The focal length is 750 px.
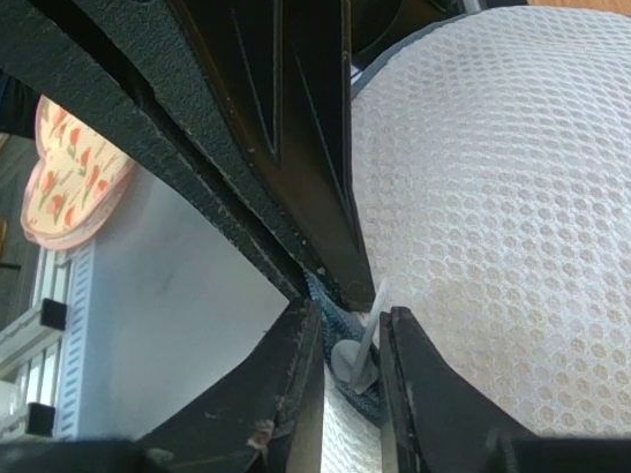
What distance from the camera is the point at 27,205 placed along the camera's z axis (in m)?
0.873

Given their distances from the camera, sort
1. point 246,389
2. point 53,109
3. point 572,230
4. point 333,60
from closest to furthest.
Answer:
point 246,389 < point 572,230 < point 333,60 < point 53,109

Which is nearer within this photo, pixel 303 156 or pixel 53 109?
pixel 303 156

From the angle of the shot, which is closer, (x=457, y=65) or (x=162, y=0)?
(x=162, y=0)

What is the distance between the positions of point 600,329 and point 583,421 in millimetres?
18

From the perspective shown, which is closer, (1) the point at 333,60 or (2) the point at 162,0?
(2) the point at 162,0

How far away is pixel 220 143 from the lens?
0.469 ft

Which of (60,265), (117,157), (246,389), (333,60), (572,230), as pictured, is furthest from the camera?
(60,265)

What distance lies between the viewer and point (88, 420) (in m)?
0.658

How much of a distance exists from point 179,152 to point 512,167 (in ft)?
0.233

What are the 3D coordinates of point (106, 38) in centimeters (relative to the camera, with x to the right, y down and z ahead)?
(-3.9, -3.7, 14.2)

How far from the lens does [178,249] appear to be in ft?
2.150

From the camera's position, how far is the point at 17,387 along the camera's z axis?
772mm

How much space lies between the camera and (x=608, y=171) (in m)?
0.154

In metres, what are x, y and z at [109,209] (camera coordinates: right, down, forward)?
(-0.204, -0.027, 0.751)

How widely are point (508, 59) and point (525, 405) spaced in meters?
0.082

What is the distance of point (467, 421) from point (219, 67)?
0.092 m

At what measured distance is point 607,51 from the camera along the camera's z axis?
6.79 inches

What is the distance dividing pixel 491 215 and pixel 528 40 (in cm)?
5.0

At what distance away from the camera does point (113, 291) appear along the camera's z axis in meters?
0.713

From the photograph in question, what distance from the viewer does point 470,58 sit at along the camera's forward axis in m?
0.180

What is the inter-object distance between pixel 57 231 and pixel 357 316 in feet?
2.258

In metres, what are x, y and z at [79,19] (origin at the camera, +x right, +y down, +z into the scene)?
(-0.043, -0.040, 0.139)
